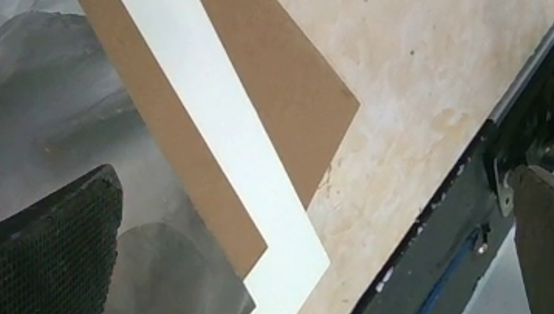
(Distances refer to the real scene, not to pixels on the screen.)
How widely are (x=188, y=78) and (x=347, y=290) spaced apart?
180 mm

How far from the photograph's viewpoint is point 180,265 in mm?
256

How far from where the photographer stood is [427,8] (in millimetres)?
351

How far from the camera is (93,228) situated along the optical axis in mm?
133

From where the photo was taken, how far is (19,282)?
101 mm

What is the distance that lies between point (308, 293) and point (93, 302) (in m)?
0.21

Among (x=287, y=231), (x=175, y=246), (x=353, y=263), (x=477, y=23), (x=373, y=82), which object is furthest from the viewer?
(x=477, y=23)

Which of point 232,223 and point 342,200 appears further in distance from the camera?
point 342,200

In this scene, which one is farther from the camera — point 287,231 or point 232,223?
point 287,231

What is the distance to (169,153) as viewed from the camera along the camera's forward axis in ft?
0.78

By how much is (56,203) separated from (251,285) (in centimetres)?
18.2

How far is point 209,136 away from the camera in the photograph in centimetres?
25.0

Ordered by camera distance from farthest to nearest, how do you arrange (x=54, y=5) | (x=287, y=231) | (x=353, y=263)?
(x=353, y=263) > (x=287, y=231) > (x=54, y=5)

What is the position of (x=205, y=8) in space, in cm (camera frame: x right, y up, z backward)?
(-2.5, 5.2, -23.1)

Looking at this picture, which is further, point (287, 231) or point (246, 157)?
point (287, 231)

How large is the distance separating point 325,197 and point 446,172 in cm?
13.1

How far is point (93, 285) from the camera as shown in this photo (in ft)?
0.44

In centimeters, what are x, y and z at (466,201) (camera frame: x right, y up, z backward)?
(13.0, -3.0, -45.4)

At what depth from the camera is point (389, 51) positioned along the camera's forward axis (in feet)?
1.09

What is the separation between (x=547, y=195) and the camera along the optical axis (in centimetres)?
12.6

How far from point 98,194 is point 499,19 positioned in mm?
356

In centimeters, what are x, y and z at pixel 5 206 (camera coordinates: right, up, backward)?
(-7.6, -1.4, -19.5)
